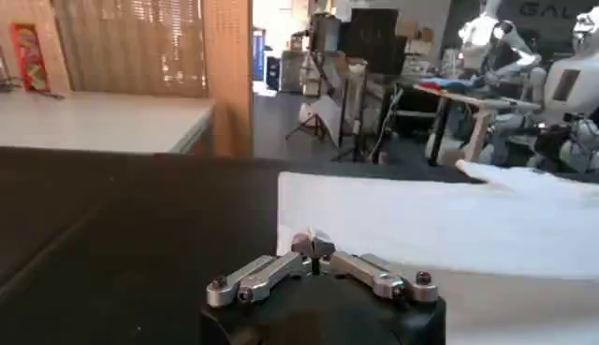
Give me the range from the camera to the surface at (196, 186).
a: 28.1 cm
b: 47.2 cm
b
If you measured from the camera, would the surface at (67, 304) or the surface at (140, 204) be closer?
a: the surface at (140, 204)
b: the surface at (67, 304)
b
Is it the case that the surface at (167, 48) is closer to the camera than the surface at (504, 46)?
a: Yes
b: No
a
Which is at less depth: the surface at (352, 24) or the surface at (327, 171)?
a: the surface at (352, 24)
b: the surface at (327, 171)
b
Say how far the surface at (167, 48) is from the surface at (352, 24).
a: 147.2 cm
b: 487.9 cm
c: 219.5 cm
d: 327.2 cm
a
